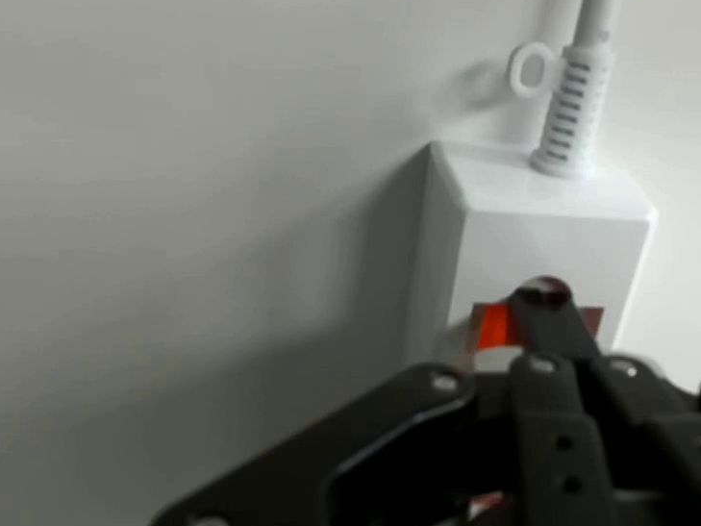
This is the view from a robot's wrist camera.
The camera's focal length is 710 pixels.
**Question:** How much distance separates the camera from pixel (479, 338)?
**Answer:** The camera is 170mm from pixel (479, 338).

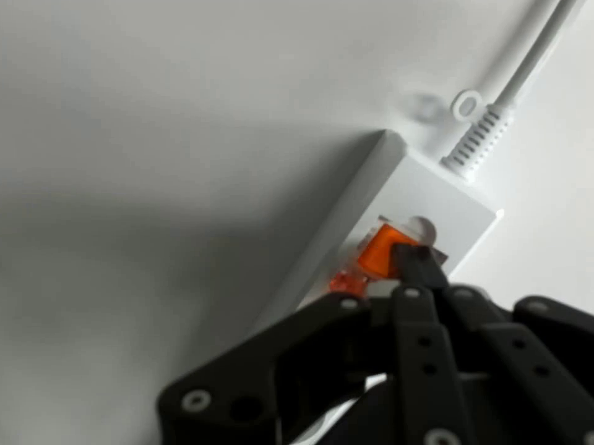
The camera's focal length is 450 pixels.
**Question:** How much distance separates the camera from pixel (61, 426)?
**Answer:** The camera is 259mm from pixel (61, 426).

